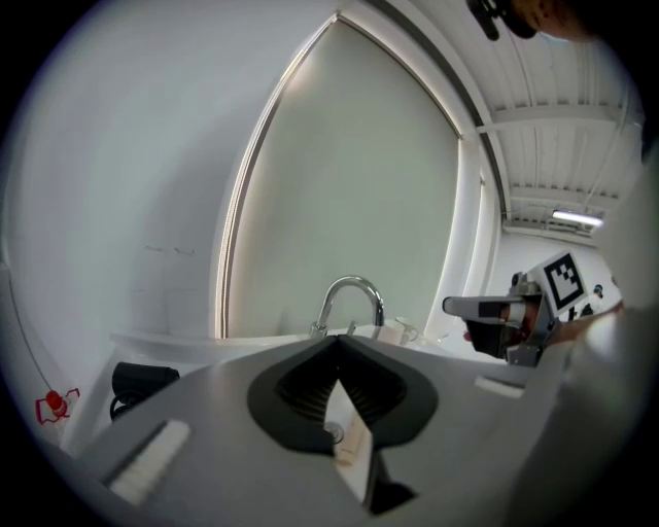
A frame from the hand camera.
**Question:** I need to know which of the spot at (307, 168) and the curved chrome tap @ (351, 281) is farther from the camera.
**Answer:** the spot at (307, 168)

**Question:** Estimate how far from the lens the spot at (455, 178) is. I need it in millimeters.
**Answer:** 1046 mm

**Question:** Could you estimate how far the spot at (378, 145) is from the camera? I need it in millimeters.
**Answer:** 577 mm

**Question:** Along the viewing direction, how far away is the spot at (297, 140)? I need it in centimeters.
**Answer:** 42.0 cm

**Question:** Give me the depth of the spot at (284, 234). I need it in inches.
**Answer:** 18.2 in

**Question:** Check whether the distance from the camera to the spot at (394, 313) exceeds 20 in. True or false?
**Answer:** true

